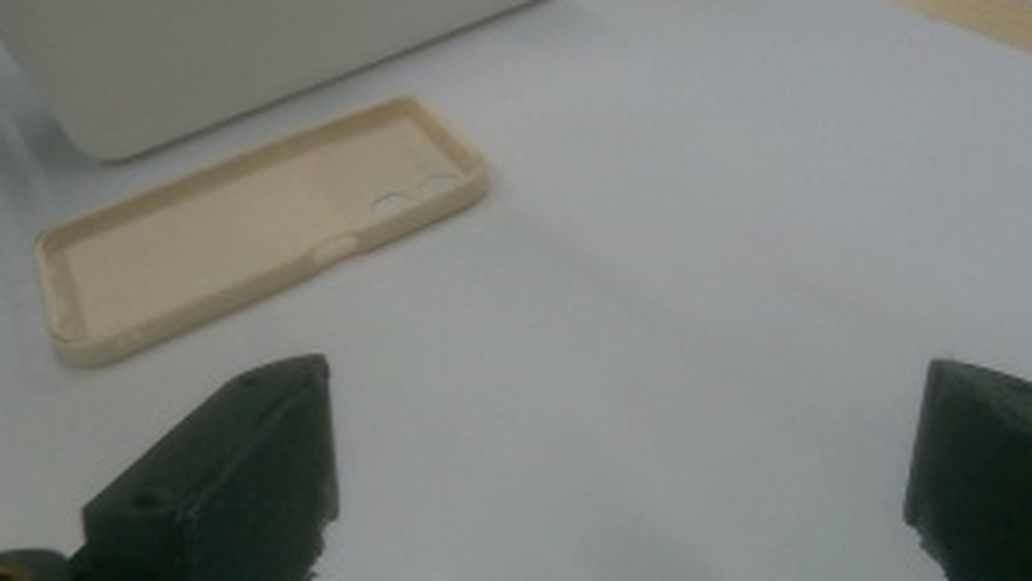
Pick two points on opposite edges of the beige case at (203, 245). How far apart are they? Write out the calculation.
True span ~ 16.6 cm
Opposite edges: (46, 309), (468, 140)
Apparent span = sqrt((468 - 46)**2 + (309 - 140)**2) = 455 px
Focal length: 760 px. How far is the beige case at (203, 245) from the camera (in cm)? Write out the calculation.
Depth = focal length * true span / apparent span = 760 * 16.6 / 455 = 27.7 cm
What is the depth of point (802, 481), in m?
0.21
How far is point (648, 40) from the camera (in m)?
0.37
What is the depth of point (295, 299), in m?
0.27
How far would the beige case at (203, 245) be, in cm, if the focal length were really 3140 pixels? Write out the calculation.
Depth = focal length * true span / apparent span = 3140 * 16.6 / 455 = 114.6 cm
